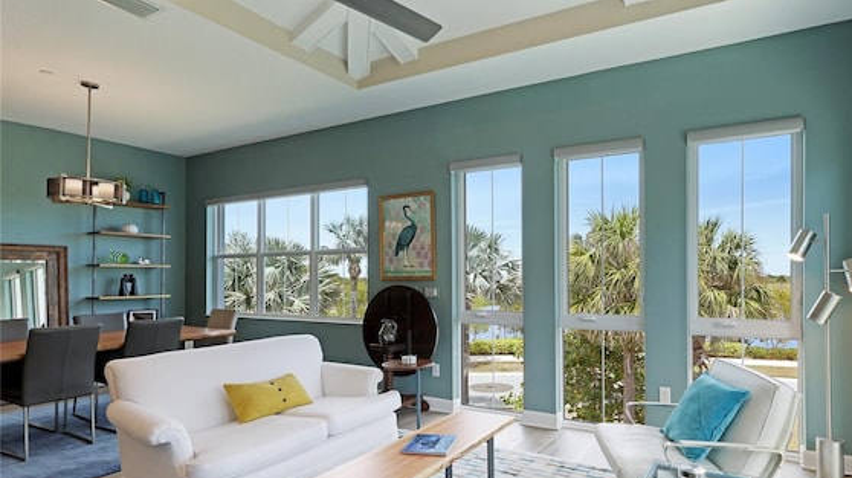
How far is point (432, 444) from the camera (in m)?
2.545
